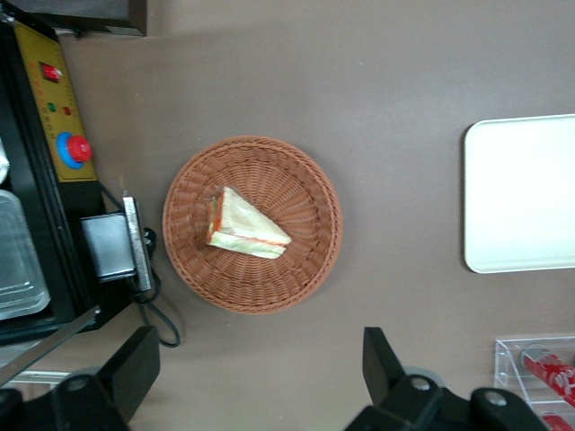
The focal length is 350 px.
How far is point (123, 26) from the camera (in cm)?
54.3
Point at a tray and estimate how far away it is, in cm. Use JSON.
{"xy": [521, 193], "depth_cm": 59.9}
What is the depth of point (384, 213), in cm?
61.2
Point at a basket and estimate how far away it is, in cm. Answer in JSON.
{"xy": [301, 184], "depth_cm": 59.0}
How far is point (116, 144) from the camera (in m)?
0.604
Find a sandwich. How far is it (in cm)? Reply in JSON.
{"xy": [244, 229], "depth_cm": 51.1}
